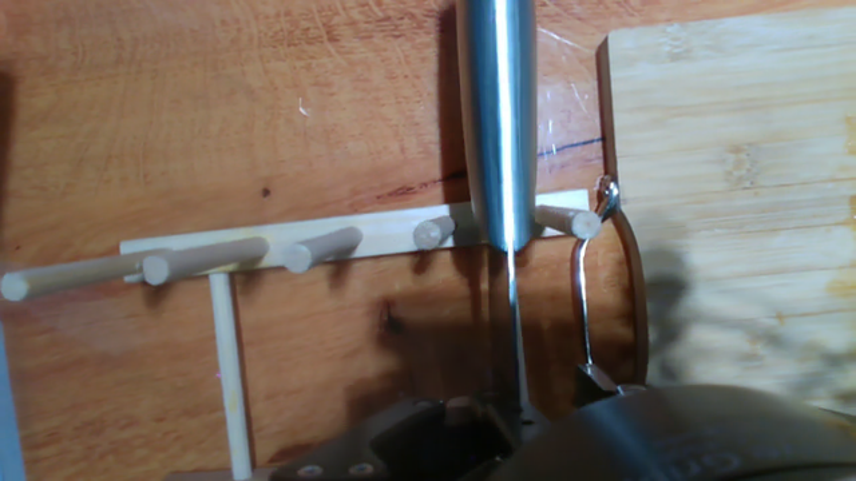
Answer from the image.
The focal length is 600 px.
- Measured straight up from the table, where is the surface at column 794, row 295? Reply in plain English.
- Measured up from the table, the surface at column 794, row 295 is at 1.7 cm.
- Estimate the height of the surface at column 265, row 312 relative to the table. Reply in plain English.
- Measured up from the table, the surface at column 265, row 312 is at 0.0 cm.
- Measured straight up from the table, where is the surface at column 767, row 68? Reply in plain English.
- Measured up from the table, the surface at column 767, row 68 is at 1.7 cm.
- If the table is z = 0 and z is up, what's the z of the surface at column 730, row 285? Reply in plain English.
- Relative to the table, the height of the surface at column 730, row 285 is 1.7 cm.
